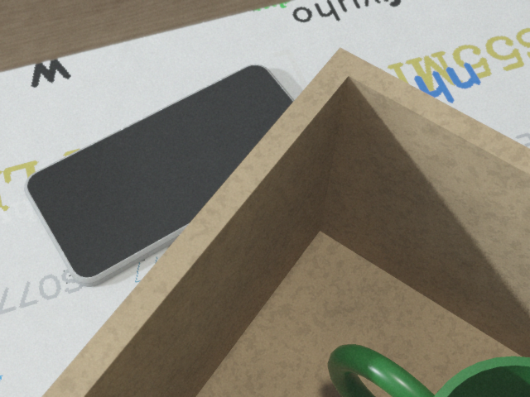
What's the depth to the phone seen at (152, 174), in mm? around 347 mm
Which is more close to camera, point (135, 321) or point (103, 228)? point (135, 321)
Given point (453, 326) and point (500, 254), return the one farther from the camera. point (453, 326)
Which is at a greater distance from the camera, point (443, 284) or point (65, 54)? point (65, 54)
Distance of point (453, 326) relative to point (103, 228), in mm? around 167 mm
